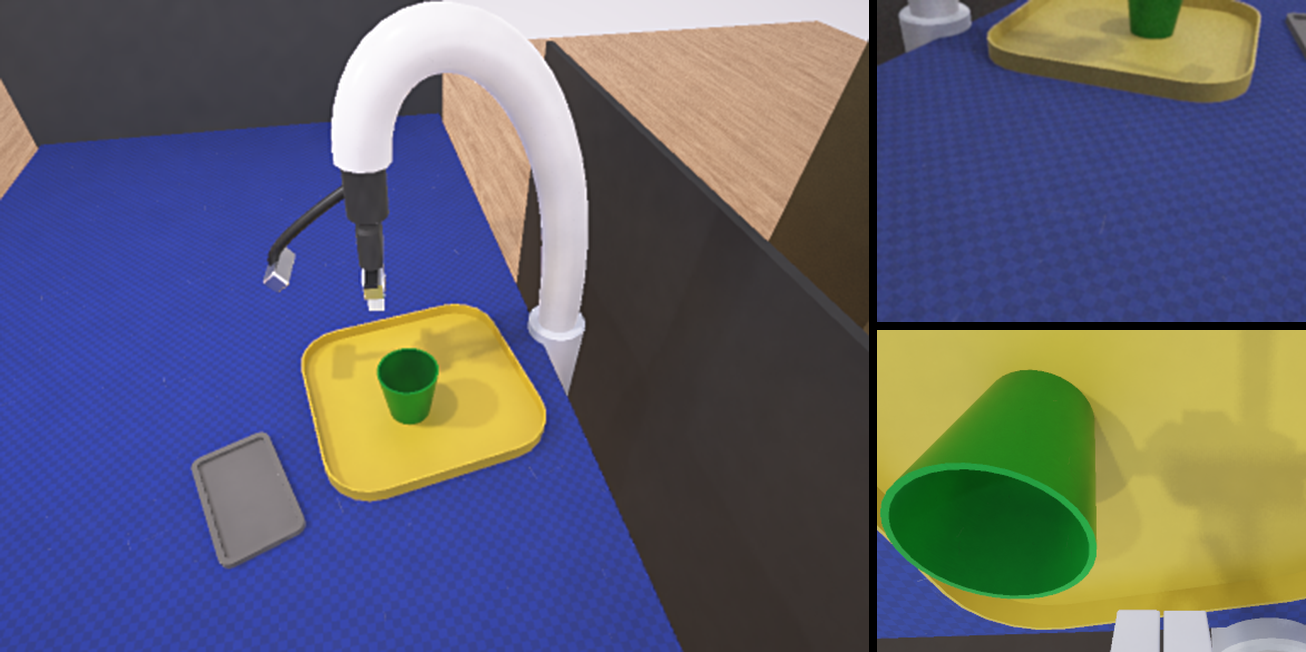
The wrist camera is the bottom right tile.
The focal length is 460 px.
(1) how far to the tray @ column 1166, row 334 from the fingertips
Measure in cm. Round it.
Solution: 14
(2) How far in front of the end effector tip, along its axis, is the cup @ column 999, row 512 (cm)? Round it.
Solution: 10
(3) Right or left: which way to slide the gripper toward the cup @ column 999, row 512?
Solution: left
